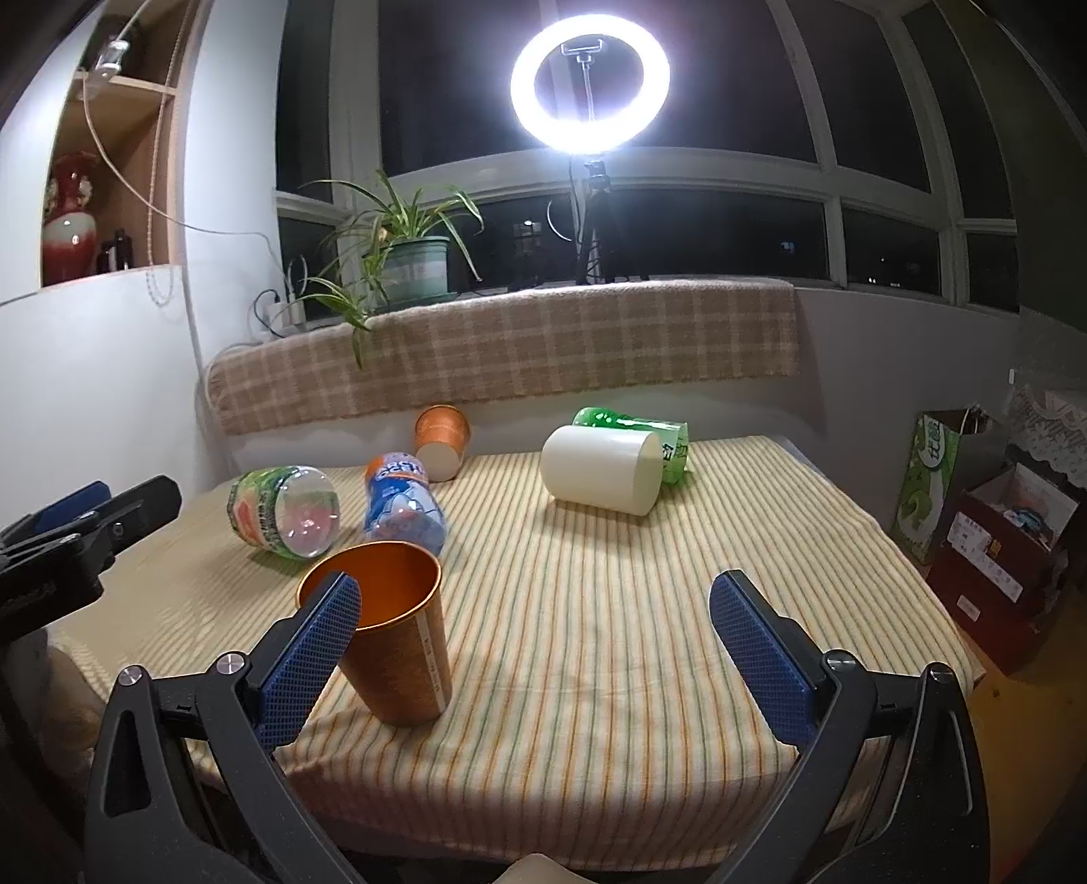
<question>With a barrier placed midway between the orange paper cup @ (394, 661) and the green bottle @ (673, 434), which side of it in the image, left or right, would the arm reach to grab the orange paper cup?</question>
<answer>Left</answer>
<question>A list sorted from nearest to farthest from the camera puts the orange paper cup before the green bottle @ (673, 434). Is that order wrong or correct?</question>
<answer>Correct</answer>
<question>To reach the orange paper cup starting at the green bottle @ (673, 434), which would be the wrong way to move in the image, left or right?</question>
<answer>Right</answer>
